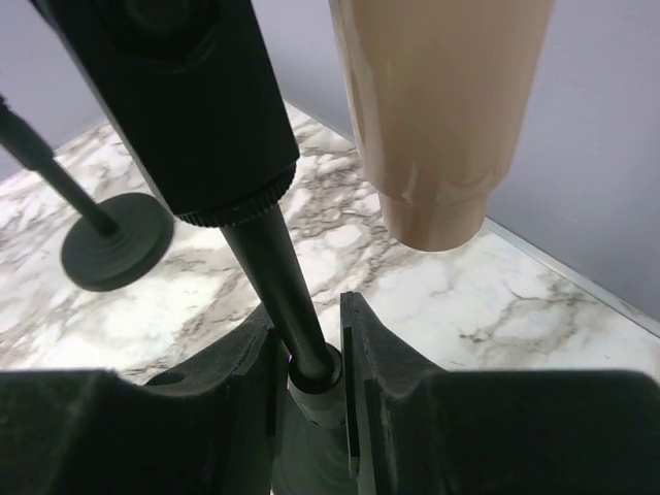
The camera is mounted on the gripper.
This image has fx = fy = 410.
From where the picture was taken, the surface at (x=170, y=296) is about thirty-five centimetres away.
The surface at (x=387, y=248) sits thirty-four centimetres from the camera.
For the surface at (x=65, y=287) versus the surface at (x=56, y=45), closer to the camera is the surface at (x=65, y=287).
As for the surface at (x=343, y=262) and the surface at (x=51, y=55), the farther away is the surface at (x=51, y=55).
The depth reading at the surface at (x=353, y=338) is ten centimetres.
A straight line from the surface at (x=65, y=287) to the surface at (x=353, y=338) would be thirty-eight centimetres long.
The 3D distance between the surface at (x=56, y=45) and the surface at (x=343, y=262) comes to forty-three centimetres.
